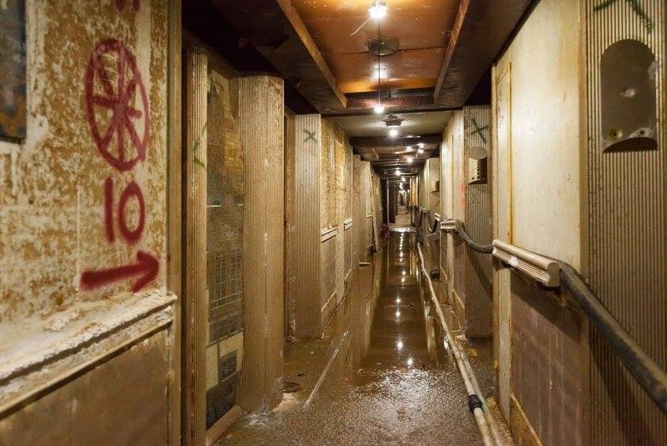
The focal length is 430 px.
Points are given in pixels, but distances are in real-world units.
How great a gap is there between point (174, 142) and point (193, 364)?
1480 mm

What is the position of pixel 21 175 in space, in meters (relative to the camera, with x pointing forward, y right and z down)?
(1.40, -1.01, -0.15)

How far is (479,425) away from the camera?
3.48 m

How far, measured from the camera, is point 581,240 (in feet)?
6.87

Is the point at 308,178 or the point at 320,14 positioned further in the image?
the point at 308,178

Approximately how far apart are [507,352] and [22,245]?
139 inches

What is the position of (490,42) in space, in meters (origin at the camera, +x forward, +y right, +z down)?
(3.62, 1.32, -1.51)

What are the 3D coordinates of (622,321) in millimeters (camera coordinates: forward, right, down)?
(1961, 1319, 448)

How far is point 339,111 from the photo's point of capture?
20.3ft

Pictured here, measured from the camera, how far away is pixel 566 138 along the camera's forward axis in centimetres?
233

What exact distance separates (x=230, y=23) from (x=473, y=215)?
4.11 m

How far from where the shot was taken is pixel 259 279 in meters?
3.88

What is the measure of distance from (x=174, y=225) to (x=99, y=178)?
60 centimetres

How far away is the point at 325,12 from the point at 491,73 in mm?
1763

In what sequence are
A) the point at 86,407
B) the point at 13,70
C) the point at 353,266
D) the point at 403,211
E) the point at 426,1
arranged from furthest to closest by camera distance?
the point at 403,211 → the point at 353,266 → the point at 426,1 → the point at 86,407 → the point at 13,70

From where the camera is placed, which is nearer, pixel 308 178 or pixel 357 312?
pixel 308 178

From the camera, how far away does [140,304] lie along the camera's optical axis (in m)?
2.02

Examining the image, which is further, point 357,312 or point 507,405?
point 357,312

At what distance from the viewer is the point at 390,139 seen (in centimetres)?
995

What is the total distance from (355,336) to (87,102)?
5200 mm

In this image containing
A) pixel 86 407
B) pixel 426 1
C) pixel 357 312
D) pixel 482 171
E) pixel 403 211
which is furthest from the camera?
pixel 403 211

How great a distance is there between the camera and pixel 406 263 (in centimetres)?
1400

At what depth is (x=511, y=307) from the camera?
11.4ft
